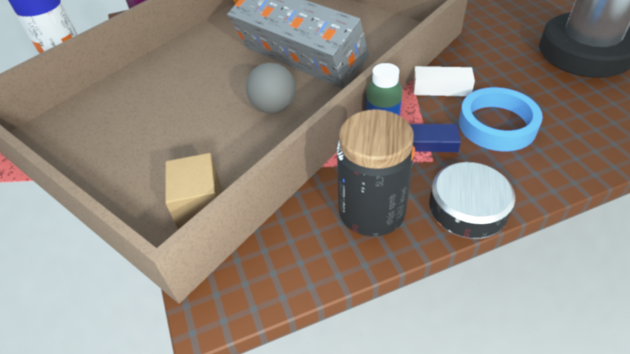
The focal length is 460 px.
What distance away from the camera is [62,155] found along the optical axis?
0.60m

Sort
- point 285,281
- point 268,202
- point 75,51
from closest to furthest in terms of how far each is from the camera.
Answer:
point 285,281 → point 268,202 → point 75,51

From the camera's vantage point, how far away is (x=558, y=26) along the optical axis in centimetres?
68.4

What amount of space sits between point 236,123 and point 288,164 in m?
0.16

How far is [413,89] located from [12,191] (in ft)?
4.54

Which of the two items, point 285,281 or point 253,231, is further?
point 253,231

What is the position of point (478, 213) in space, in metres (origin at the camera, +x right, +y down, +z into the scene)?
(0.165, 0.037, 0.459)

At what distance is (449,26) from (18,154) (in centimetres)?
59.7

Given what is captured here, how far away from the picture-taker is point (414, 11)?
0.77 metres

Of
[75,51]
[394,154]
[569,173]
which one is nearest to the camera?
[394,154]

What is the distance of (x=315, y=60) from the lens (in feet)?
2.09

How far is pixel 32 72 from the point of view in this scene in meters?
0.63

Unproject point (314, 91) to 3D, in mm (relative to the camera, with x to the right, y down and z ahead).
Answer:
(-1, -123, 661)

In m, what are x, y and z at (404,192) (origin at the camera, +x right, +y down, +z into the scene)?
(0.087, 0.015, 0.449)

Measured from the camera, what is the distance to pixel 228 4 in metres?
0.85

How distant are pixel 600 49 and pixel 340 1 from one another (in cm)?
42.9

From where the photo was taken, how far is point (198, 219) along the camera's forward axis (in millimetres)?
422

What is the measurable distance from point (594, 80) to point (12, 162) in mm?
796

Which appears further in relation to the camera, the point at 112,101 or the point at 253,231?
the point at 112,101

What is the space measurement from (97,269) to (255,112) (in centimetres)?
87.2

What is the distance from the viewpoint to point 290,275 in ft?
1.52

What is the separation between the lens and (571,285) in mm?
1140

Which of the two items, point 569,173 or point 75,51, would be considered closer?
point 569,173
